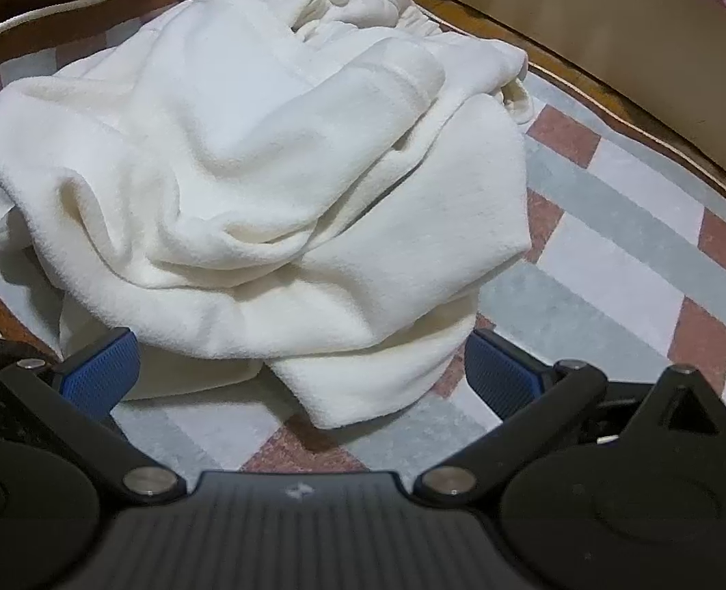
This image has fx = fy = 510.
- Find the depth of the spot at (x=153, y=141).
- 25.9 centimeters
- What's the z-distance of the spot at (x=284, y=392) from the camera?
- 31.5 centimeters
- Tell me the distance from the camera to the spot at (x=553, y=109).
- 48.8 centimeters
- Can you see whether the spot at (x=549, y=396) or the spot at (x=655, y=215) is farther from the camera?
- The spot at (x=655, y=215)
- From this vantage point, how far off is the spot at (x=542, y=129)?
- 47.0 centimeters
